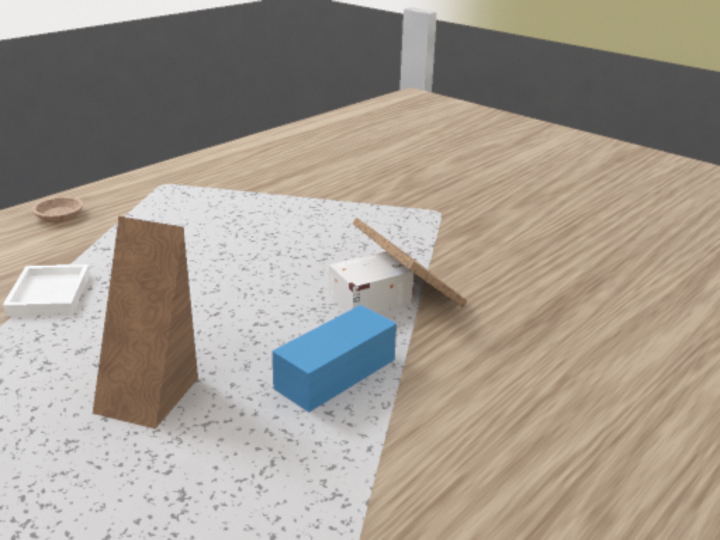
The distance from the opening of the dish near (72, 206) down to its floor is 0.9 cm.
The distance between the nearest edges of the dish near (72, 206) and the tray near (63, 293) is 11.2 cm.
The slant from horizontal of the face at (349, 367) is 90°.
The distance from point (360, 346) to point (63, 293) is 29.1 cm.
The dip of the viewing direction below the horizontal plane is 29°.
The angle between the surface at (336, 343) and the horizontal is 0°.
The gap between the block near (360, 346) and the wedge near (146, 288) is 6.0 cm.
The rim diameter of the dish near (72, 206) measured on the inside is 4.4 cm.
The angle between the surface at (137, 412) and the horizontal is 64°.
